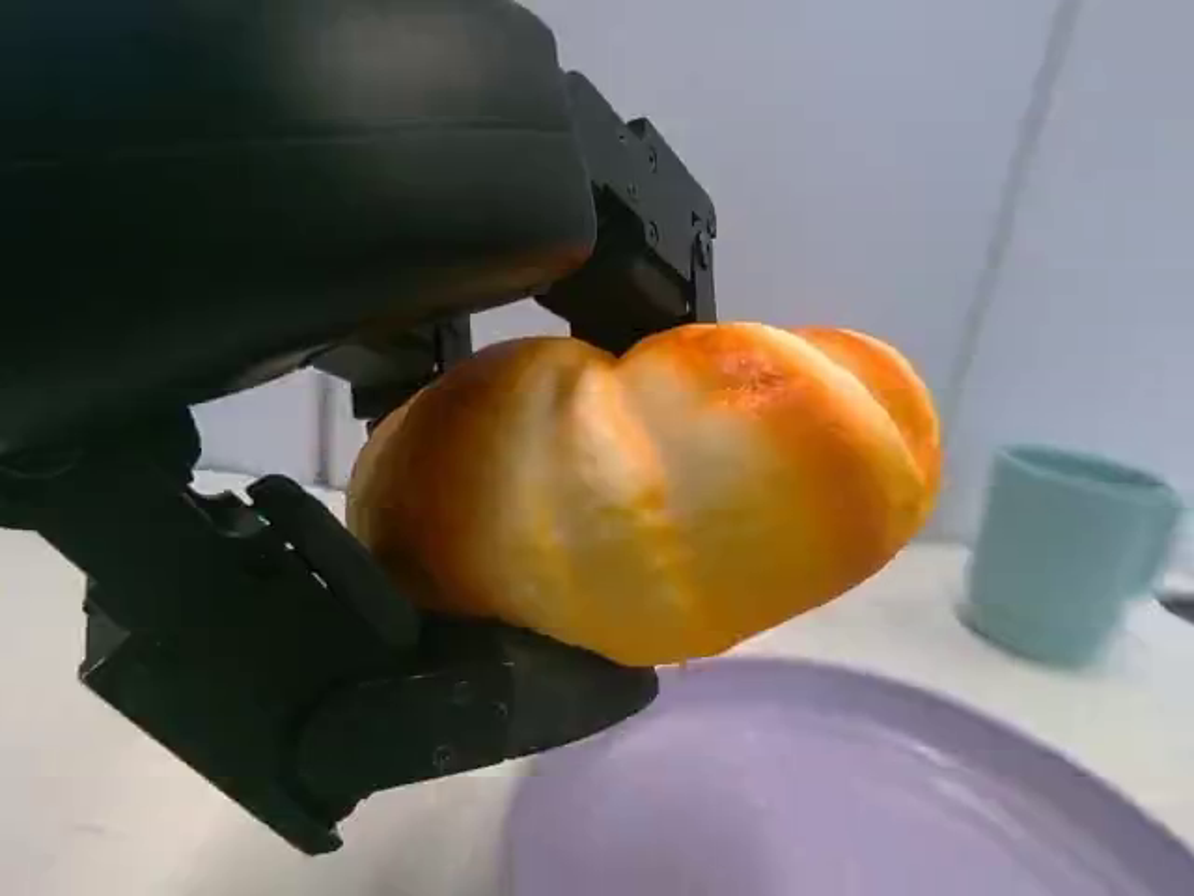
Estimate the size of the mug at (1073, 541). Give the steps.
Actual size ≈ 11.3 cm
Edges: (1043, 663), (1095, 456)
Apparent size = sqrt((1095 - 1043)^2 + (663 - 456)^2) = 213 px
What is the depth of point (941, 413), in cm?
47.2
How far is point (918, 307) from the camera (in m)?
0.446
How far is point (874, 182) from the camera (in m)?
0.420
